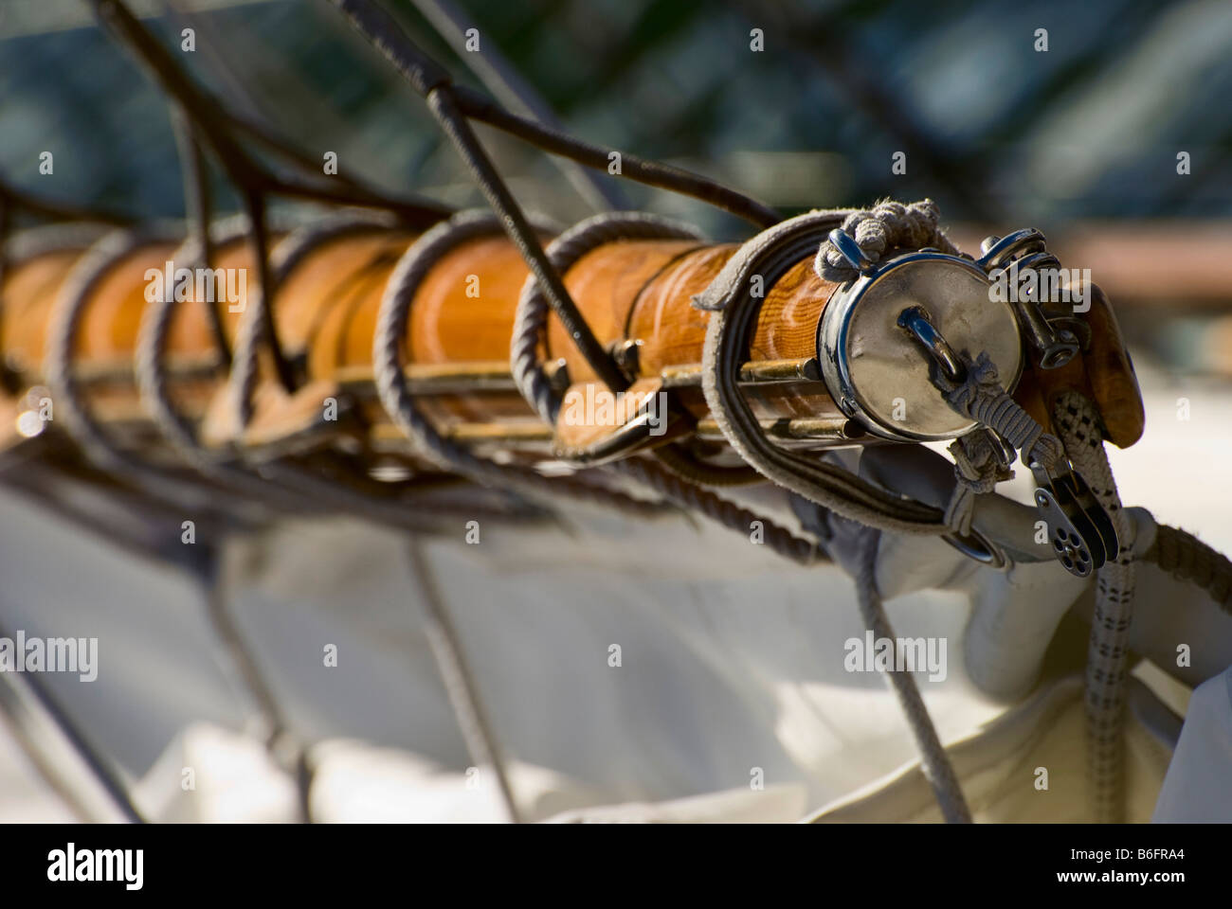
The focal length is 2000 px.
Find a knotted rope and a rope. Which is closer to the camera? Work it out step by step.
Knotted rope: at (883, 236), depth ≈ 75.2 cm
Rope: at (1105, 617), depth ≈ 86.7 cm
Depths: 75.2 < 86.7
Closer: knotted rope
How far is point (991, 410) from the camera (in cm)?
74.9
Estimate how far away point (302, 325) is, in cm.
115.4
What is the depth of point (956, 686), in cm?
93.9
